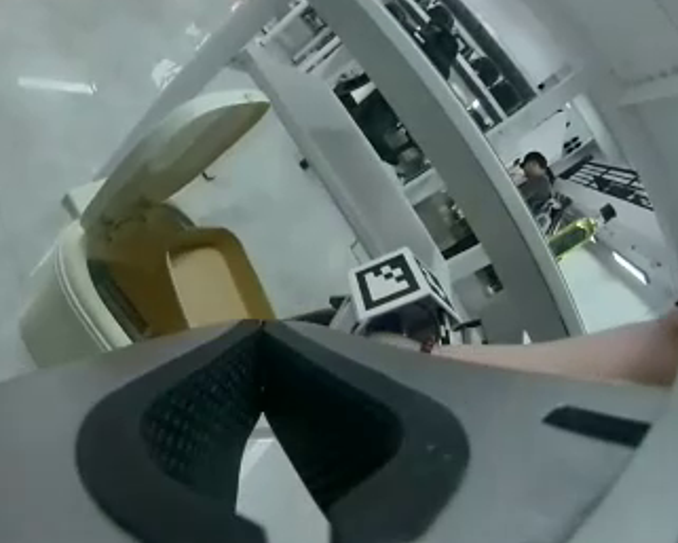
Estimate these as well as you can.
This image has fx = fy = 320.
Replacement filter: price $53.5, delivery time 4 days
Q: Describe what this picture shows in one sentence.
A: A wide-angle view past a gripper's dark textured fingers shows a cream container with a raised lid, a cube with a black-and-white marker, part of a bare arm, and white shelving holding various items.
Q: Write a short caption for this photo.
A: Gripper view of a cluttered workspace
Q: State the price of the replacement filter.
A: $53.5
Q: Estimate the distance between the camera and the spot at (453,155).
A: 0.388 m
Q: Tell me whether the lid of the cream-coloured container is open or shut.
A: Open
Q: What depth would a depth sensor at the camera report for the bin at (68,298)?
A: 0.279 m
